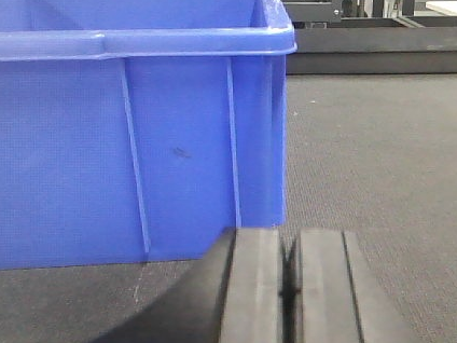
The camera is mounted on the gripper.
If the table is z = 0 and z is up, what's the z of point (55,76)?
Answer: 14.4 cm.
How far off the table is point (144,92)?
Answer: 13.2 cm.
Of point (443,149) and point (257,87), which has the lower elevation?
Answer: Point (443,149).
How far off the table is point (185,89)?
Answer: 13.3 cm.
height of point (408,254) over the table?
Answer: 0.0 cm.
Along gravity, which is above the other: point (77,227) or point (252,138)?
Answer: Point (252,138).
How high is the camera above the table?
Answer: 22.0 cm.
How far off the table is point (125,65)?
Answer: 15.0 cm.
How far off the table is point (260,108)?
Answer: 11.8 cm.
